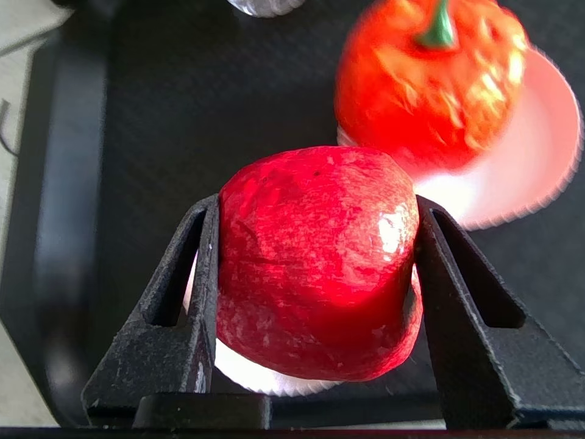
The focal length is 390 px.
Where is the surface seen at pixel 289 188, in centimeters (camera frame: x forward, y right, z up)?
(10.0, -0.1, 0.8)

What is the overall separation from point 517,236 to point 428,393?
0.081 m

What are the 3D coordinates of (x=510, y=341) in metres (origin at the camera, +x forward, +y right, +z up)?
(0.072, 0.040, -0.022)

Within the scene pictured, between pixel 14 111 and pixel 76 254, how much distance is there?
0.155m

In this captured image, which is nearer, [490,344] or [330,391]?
[490,344]

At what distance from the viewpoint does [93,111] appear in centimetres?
26.4

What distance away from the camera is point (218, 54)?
259 mm

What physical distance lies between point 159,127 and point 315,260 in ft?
0.650

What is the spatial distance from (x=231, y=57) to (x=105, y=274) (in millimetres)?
157

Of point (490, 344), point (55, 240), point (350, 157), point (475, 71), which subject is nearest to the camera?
point (490, 344)

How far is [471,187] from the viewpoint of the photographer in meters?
0.189

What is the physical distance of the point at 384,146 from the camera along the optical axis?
170mm

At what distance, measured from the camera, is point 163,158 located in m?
0.245

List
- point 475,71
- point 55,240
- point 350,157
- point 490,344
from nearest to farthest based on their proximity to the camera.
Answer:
point 490,344 < point 350,157 < point 475,71 < point 55,240

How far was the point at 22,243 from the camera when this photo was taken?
0.216 metres

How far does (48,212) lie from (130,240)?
4.7 centimetres

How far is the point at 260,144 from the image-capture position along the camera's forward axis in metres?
0.230

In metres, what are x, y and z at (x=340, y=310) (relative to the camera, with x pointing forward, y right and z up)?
(0.093, 0.011, -0.021)

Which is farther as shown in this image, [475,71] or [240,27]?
[240,27]

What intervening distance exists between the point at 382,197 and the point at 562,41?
0.179 m

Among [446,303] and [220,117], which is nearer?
[446,303]

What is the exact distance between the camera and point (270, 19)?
257mm

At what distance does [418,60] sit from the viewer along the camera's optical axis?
153 mm
